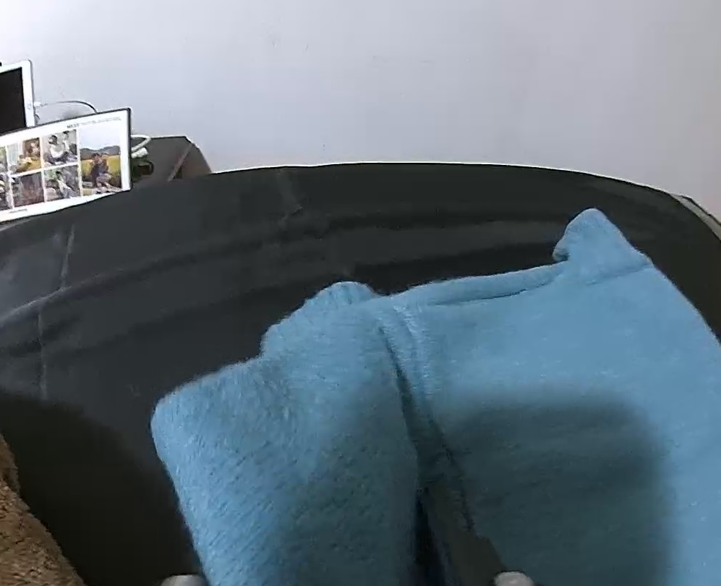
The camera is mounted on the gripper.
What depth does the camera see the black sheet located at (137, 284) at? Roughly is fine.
21cm

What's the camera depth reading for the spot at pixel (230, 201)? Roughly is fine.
28cm

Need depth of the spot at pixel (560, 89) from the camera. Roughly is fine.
78cm

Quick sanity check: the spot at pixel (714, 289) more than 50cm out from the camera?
no

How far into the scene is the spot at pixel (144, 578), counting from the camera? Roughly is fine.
11cm

